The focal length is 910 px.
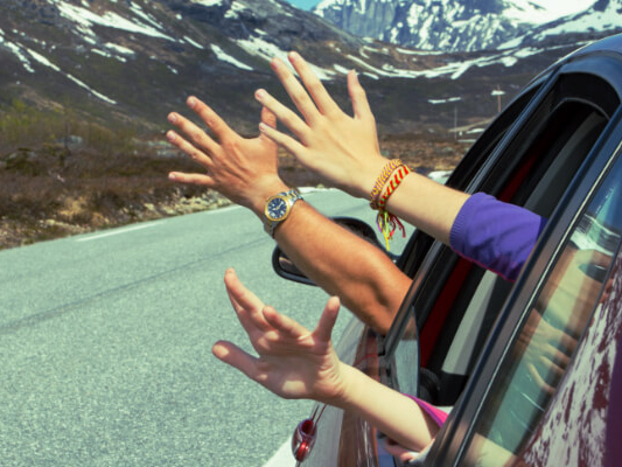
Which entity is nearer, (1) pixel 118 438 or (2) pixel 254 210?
(2) pixel 254 210

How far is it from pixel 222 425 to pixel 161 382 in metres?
0.80

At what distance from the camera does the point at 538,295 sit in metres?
1.07

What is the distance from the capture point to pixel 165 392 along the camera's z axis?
14.6 ft

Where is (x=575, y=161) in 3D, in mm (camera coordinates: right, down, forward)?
(550, -150, 1935)

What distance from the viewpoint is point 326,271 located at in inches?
68.7

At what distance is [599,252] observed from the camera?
96 cm

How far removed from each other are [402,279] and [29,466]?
2.15m

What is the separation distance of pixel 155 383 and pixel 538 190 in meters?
3.03

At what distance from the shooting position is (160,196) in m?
19.0

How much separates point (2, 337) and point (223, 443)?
265cm

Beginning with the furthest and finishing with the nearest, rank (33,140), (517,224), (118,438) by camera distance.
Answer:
(33,140)
(118,438)
(517,224)

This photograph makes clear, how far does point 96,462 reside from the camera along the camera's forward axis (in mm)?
3451

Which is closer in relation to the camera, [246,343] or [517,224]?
[517,224]

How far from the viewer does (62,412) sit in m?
4.13

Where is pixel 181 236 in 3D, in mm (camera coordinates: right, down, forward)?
(-1731, 39, 12024)

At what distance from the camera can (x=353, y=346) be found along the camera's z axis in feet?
7.14

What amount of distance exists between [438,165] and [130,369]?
41.1m

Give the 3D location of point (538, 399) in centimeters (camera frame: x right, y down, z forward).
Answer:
(23, 17, 95)

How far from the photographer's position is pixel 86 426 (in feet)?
12.8

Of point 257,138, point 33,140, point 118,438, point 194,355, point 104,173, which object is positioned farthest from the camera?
point 33,140

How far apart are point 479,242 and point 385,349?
1.06 feet

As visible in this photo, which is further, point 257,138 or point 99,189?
point 99,189
